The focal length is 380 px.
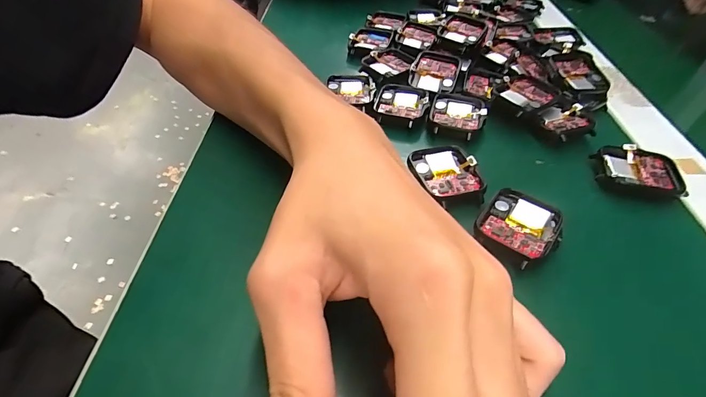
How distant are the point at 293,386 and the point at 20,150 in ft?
5.822

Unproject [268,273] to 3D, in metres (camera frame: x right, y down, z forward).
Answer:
(-0.027, 0.024, 0.119)

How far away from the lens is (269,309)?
0.116m

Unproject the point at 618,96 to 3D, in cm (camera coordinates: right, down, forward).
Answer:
(21.4, -8.3, 30.3)

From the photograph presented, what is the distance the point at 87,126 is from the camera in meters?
1.425

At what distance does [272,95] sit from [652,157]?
233 millimetres

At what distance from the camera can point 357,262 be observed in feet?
0.373

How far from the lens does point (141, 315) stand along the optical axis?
0.550 feet

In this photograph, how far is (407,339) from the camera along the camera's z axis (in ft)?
0.317

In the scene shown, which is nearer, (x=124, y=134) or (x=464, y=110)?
(x=464, y=110)

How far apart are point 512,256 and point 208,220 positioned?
0.516 ft

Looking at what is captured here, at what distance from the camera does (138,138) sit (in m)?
1.446

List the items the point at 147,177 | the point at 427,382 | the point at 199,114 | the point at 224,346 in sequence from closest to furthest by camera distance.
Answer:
the point at 427,382 → the point at 224,346 → the point at 147,177 → the point at 199,114

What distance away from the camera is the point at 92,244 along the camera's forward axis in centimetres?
108.8

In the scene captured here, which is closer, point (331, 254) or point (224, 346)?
point (331, 254)

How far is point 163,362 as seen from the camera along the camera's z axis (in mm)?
153

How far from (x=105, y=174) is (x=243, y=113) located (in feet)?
4.587

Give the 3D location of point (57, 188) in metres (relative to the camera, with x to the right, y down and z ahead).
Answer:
(-0.985, -0.035, 1.251)

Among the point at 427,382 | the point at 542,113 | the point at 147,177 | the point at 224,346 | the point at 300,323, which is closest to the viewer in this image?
the point at 427,382

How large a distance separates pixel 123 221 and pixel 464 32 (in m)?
1.169

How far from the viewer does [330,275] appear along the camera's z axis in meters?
0.124

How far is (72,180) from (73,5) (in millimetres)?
1294
